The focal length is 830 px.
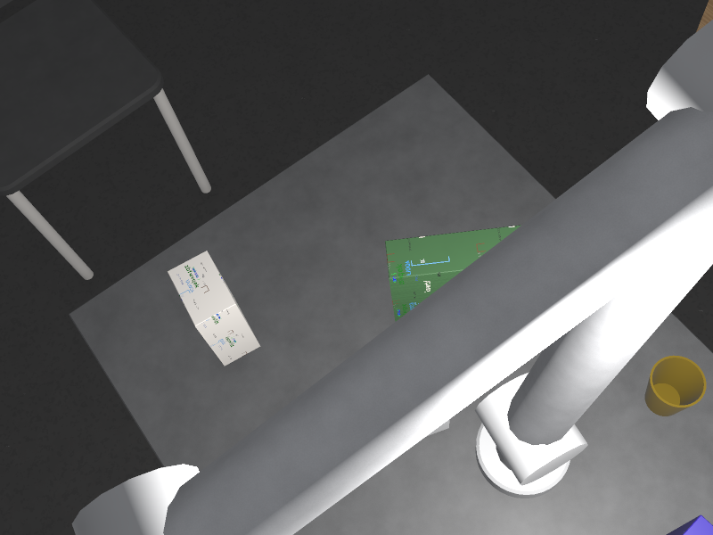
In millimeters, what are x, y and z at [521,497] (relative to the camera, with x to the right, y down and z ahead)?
(221, 308, 1107)

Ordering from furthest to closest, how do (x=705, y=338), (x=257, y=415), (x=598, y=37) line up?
1. (x=598, y=37)
2. (x=705, y=338)
3. (x=257, y=415)

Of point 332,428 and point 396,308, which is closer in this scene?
point 332,428

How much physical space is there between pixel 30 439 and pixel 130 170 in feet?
2.475

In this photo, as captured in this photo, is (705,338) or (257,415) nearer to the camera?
(257,415)

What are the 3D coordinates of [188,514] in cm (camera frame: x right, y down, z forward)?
(-11.1, 16.3, 54.9)

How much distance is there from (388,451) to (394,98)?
97.0 centimetres

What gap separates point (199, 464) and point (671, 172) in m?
0.862

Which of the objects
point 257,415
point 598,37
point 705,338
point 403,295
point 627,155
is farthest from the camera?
point 598,37

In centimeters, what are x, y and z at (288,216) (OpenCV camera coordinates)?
(-11.0, -8.3, 133.5)

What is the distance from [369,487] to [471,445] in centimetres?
15.2

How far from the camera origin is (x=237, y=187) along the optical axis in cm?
221.8

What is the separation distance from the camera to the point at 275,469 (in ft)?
1.758

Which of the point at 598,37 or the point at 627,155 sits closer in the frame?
the point at 627,155

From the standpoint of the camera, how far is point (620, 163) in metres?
0.515

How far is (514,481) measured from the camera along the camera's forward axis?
1090 millimetres

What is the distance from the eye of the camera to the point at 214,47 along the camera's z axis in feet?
7.984

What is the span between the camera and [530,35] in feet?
7.683

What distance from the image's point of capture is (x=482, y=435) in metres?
1.119

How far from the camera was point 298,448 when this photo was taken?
0.534 metres

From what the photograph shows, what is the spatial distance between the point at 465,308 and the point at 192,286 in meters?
0.660

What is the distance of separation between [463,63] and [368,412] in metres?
1.937

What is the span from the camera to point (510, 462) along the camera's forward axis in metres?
0.995
